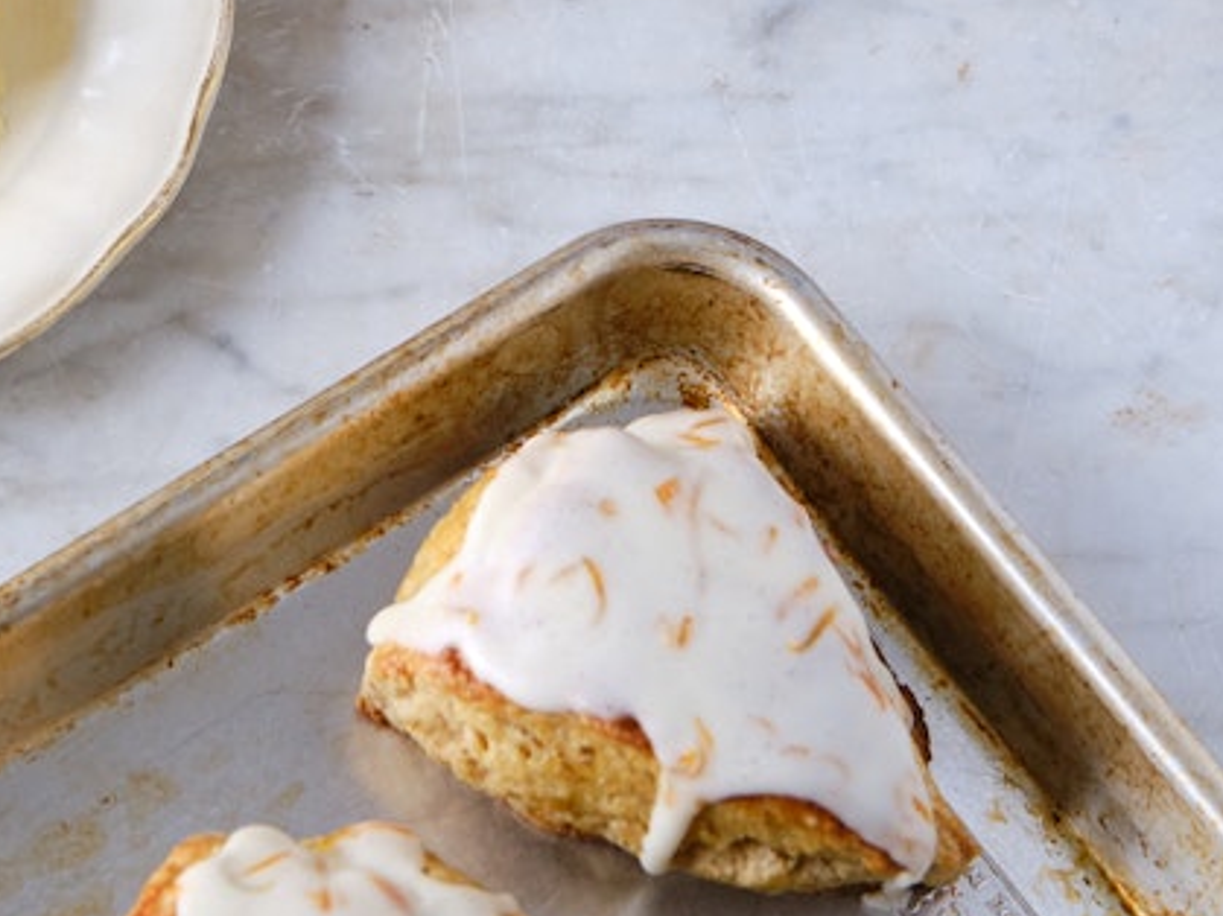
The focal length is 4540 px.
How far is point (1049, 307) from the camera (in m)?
0.830
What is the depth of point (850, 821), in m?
0.725
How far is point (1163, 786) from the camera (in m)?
0.743
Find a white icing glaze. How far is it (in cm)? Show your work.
Pixel: (678, 625)
Endpoints: (485, 485), (929, 800)
Size in pixels = sqrt((929 - 485)**2 + (800 - 485)**2) = 544 px
Physical size ~ 8.8 cm
Depth = focal length * physical size / size in pixels = 4540 * 8.8 / 544 = 73.4 cm
